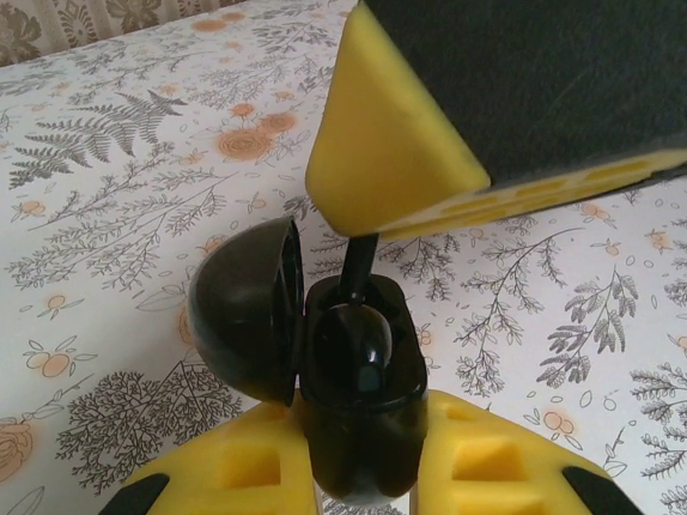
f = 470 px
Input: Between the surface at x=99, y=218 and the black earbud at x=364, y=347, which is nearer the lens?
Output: black earbud at x=364, y=347
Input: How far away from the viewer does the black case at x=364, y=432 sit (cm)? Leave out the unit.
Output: 6.5
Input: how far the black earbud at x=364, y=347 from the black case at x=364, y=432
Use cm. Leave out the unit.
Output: 1.2
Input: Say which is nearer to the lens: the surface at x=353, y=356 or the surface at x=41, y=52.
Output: surface at x=353, y=356
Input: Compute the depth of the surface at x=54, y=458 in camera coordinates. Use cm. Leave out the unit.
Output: 20.0
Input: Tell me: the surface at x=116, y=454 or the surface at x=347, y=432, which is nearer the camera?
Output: surface at x=347, y=432
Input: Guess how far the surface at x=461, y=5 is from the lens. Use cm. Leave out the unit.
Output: 6.2
